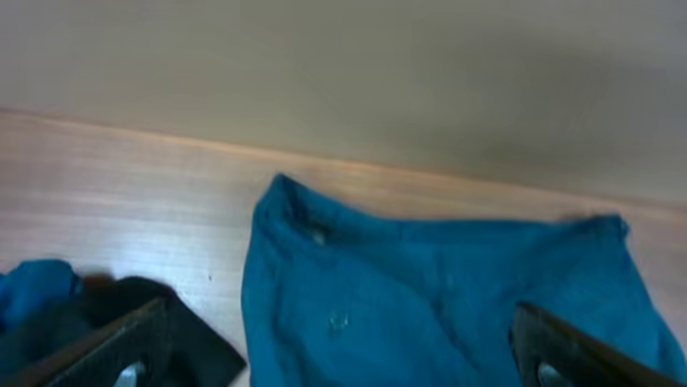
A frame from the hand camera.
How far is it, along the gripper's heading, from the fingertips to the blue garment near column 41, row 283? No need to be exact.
15 centimetres
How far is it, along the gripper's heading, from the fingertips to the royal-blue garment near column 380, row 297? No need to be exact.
18 centimetres
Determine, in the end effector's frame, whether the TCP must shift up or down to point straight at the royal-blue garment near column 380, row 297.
Down
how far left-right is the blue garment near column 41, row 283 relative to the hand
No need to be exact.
Left 25 centimetres
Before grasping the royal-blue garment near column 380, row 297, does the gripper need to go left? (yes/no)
No
